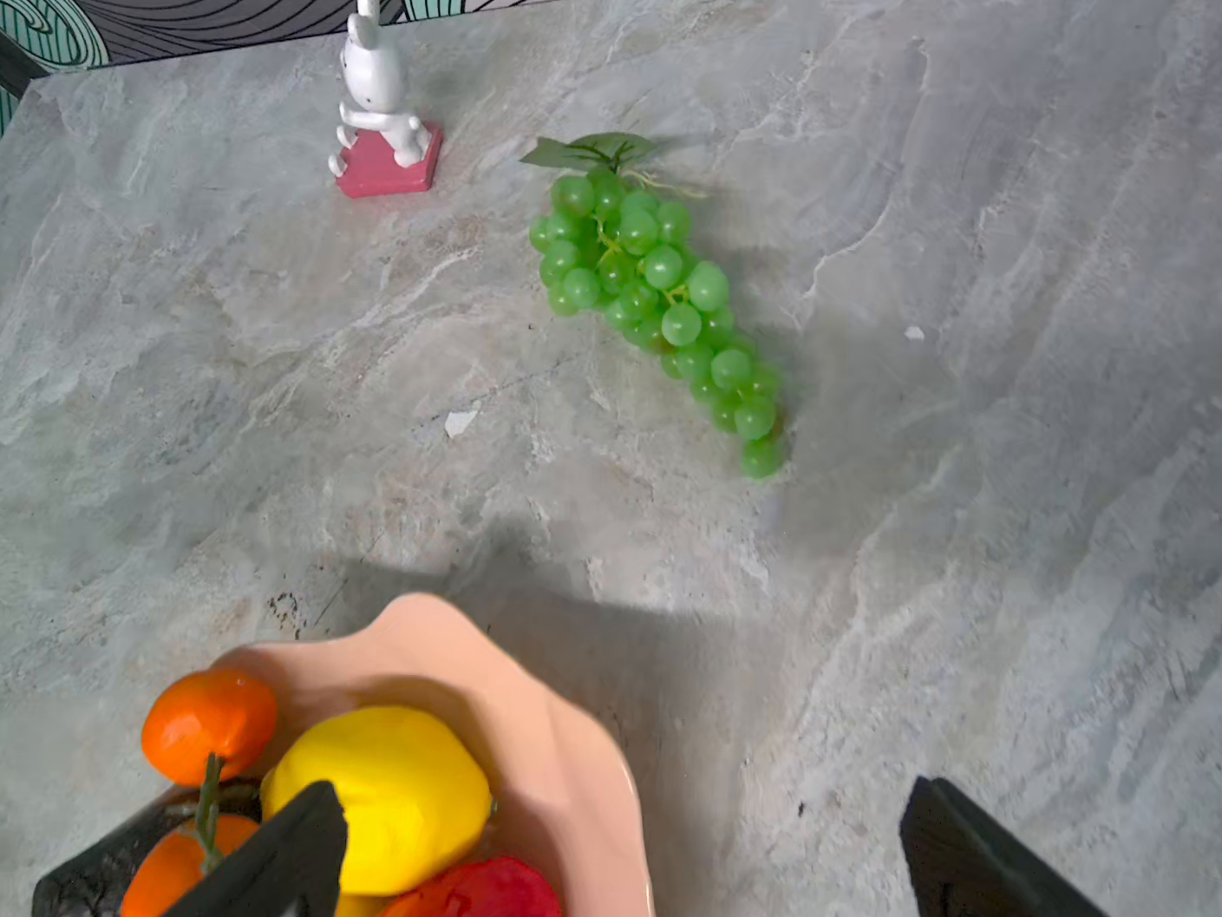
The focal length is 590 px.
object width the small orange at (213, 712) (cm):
4
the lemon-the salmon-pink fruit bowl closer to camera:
lemon
